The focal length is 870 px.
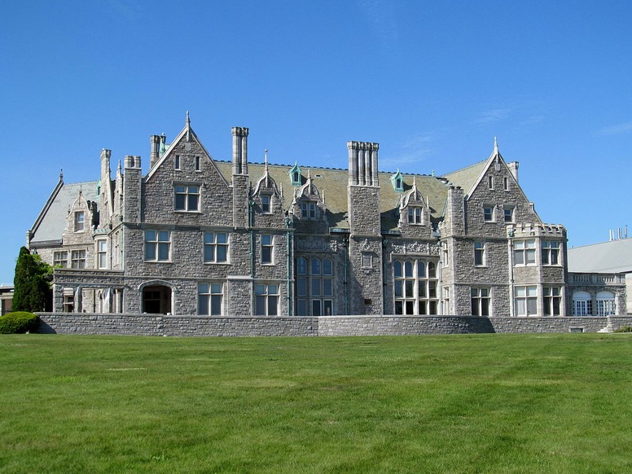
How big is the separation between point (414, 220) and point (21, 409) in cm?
4469

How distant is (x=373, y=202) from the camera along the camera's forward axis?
55.6 metres

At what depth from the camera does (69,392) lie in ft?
54.1

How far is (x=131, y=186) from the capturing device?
161 feet

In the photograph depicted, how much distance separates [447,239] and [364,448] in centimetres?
4576

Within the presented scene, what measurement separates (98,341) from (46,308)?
22956 mm

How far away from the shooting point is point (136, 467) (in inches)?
445

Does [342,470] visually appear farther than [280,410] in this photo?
No

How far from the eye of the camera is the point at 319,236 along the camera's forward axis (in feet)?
179

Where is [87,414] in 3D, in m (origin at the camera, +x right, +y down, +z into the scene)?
(-3.72, 2.90, 14.13)

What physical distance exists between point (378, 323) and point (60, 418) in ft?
110

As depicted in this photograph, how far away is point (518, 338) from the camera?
37.5 metres

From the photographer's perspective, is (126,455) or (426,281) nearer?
(126,455)

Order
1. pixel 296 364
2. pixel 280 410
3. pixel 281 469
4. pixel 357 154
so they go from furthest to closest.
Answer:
pixel 357 154 → pixel 296 364 → pixel 280 410 → pixel 281 469

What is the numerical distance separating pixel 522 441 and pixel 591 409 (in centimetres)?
313

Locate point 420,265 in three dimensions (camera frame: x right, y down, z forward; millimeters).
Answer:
(6929, 1860, 57525)

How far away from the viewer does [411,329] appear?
152 feet

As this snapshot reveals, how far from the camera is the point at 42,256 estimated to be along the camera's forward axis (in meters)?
60.8

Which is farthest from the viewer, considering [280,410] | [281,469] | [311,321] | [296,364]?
[311,321]

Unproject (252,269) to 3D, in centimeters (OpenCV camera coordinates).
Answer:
(-379, 195, 5149)

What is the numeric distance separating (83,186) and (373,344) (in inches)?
1543

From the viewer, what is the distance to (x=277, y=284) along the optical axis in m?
52.2
